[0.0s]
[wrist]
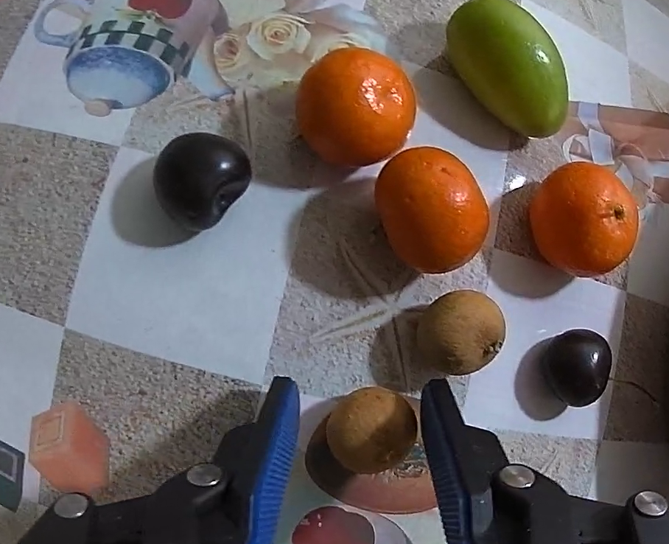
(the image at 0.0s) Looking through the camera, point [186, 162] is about 116 millimetres away.
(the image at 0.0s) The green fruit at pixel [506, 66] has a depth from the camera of 129 millimetres.
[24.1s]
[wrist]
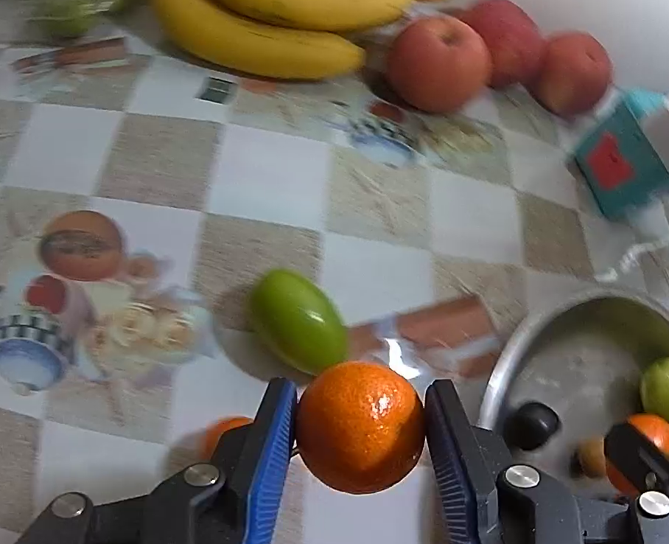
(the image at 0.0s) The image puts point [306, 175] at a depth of 142 millimetres.
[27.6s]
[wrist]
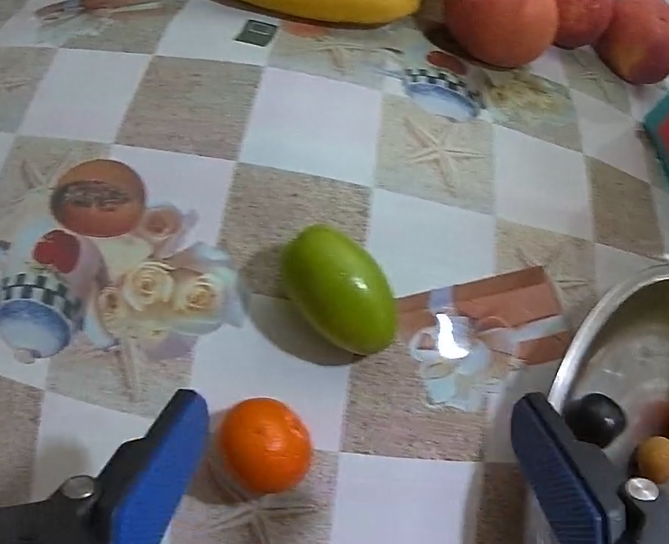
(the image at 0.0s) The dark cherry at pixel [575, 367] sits 131 millimetres from the camera.
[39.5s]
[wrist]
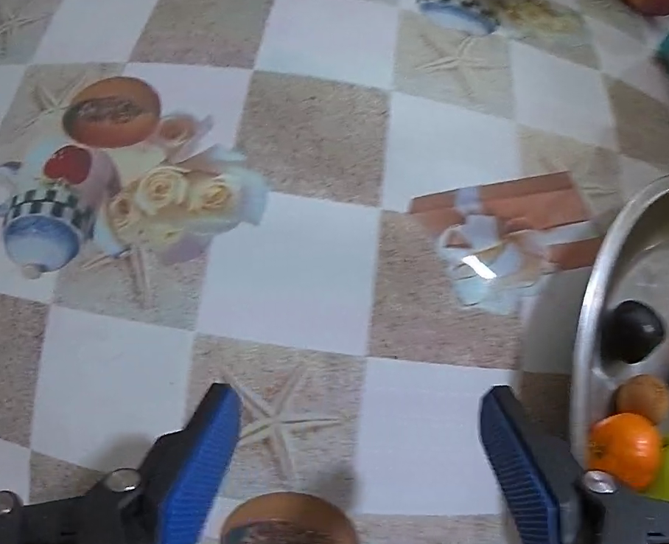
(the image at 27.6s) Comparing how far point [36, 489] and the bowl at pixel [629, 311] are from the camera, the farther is the bowl at pixel [629, 311].
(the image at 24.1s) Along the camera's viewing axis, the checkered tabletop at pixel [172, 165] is 242 millimetres out.
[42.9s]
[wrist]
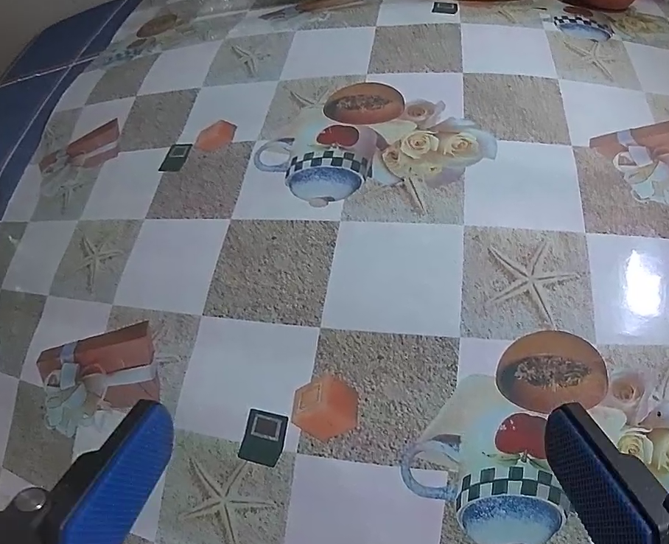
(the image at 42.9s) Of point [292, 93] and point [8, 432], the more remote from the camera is point [292, 93].
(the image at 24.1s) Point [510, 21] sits 296 millimetres from the camera.
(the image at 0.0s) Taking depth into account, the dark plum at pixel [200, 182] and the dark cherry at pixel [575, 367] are 128 millimetres apart.
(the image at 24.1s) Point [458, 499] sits 73 millimetres from the camera.
